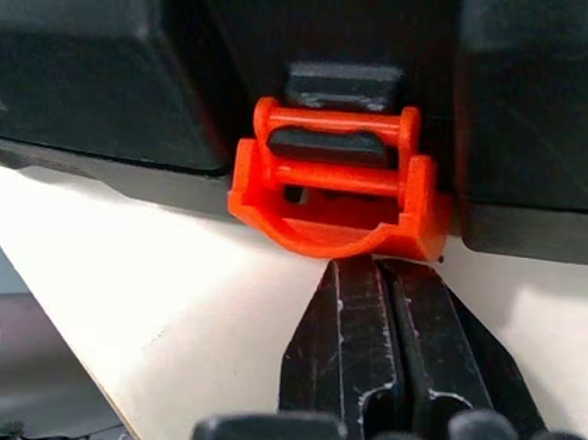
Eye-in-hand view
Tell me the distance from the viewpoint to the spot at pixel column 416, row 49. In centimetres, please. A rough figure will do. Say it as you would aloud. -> Six centimetres
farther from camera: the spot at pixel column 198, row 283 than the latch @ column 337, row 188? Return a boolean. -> True
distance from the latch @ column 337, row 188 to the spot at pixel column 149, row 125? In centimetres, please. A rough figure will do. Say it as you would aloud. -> Three centimetres
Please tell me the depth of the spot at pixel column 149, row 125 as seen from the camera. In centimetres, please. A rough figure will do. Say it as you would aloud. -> Eight centimetres
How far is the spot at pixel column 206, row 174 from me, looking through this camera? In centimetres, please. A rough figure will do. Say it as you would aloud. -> Eight centimetres
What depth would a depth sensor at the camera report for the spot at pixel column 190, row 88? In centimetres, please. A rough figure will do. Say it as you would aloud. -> Seven centimetres
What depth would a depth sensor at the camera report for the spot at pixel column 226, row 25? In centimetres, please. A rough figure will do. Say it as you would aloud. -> Seven centimetres
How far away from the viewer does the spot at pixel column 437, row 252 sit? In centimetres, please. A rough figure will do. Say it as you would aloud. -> Eight centimetres
